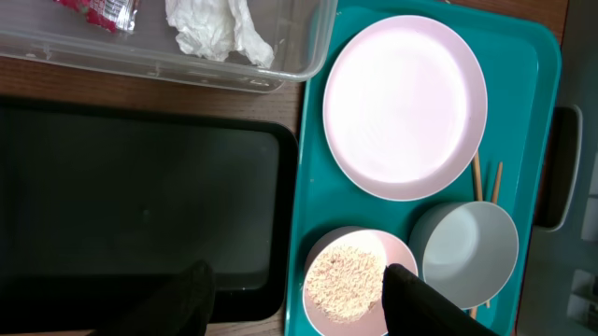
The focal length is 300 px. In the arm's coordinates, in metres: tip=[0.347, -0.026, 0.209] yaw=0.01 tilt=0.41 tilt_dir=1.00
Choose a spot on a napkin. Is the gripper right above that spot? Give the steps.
Napkin: pixel (219, 29)
Going straight down, the gripper lands at: (249, 178)
Gap right in the picture ≈ -0.025 m
Gap up in the picture ≈ 0.129 m
Picture right, in the arm's axes = (cos(yaw), sin(yaw)) = (cos(0.01), sin(0.01)) = (1.000, 0.010)
Picture up, in the arm's axes = (-sin(yaw), cos(yaw)) = (-0.010, 1.000)
Move = gap right × picture right + gap up × picture up = -0.025 × (1.000, 0.010) + 0.129 × (-0.010, 1.000) = (-0.026, 0.129) m
New position = tip + move = (0.347, -0.026) + (-0.026, 0.129) = (0.321, 0.103) m
Length of the move = √((-0.026)² + 0.129²) = 0.132 m
Lined up (within 0.02 m)? 0.132 ≥ 0.02, so no
